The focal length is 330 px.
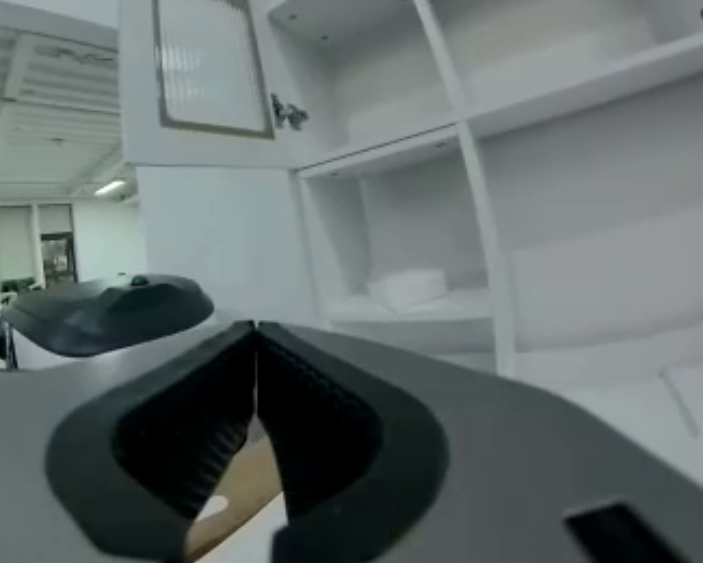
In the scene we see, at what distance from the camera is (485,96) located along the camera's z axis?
0.579 m

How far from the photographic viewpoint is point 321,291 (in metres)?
0.573

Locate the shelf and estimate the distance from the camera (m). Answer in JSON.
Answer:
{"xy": [476, 315], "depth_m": 0.469}

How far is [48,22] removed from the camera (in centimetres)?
80.3

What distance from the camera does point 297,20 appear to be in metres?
0.516

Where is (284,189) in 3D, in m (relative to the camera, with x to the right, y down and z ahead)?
(-0.182, -0.253, 0.881)

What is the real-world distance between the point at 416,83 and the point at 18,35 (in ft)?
6.928

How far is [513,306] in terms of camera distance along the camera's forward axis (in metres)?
0.676

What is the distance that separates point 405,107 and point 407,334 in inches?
19.62

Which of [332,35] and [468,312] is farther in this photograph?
[332,35]

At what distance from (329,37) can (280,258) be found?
2.021 feet

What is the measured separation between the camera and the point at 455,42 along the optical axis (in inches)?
22.14

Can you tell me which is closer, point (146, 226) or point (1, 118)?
point (146, 226)

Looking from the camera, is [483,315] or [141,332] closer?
[483,315]

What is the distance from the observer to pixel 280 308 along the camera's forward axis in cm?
99.1

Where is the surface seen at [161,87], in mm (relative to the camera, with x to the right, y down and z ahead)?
(-220, -222, 293)

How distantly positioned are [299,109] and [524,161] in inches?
17.34

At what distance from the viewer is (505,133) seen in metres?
0.591
